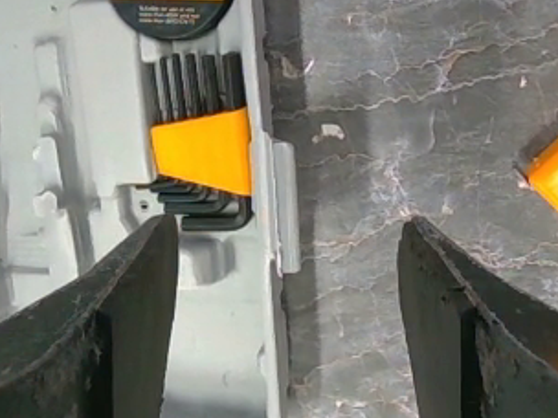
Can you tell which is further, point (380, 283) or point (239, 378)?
point (239, 378)

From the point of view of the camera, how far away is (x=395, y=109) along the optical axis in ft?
0.77

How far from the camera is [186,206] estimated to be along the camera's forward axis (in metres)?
0.25

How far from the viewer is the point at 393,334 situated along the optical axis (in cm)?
25.7

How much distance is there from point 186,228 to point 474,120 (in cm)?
10.3

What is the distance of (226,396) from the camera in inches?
11.10

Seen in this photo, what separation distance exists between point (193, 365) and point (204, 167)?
0.282 feet

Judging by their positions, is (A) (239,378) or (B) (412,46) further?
(A) (239,378)

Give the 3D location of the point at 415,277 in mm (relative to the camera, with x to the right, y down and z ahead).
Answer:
(25, 12, 132)

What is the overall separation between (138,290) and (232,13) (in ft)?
0.43

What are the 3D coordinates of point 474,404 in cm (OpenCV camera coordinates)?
(2.5, 2.5, 9.3)

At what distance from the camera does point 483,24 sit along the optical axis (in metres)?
0.22

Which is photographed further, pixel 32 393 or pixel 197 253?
pixel 197 253

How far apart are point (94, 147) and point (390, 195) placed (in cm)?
10.2

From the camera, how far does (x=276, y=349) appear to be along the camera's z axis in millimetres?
251

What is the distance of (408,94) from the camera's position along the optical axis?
0.23 meters

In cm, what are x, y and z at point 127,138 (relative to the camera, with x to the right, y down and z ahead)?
(-5.1, -2.4, 24.2)

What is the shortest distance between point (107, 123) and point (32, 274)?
0.08 m

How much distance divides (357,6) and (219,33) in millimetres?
45

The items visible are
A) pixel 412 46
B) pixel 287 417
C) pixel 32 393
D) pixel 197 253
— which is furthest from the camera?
pixel 287 417

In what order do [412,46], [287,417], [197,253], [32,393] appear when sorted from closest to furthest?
[32,393] < [412,46] < [197,253] < [287,417]

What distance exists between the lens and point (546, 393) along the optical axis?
0.07 meters

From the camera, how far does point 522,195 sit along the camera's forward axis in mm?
230
